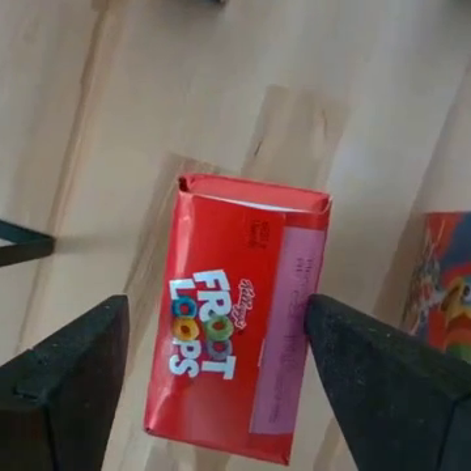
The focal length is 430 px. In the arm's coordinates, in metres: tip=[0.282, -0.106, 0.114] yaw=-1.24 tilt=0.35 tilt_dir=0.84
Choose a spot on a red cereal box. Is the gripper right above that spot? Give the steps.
Red cereal box: at (226, 373)
Going straight down, the gripper lands at: (220, 313)
Offset right in the picture ≈ 0.002 m
Offset up in the picture ≈ -0.015 m
Picture right, in the arm's axes = (cos(yaw), sin(yaw)) = (cos(-1.24), sin(-1.24)) = (0.325, -0.946)
Picture up, in the arm's axes = (-sin(yaw), cos(yaw)) = (0.946, 0.325)
Move = offset right · picture right + offset up · picture up = 0.002 · (0.325, -0.946) + (-0.015) · (0.946, 0.325) = (-0.014, -0.007) m
Goal = tip + move = (0.282, -0.106) + (-0.014, -0.007) = (0.268, -0.113) m
Distance to move = √((-0.014)² + (-0.007)²) = 0.016 m
Lined up (within 0.02 m)? 0.016 < 0.02, so yes
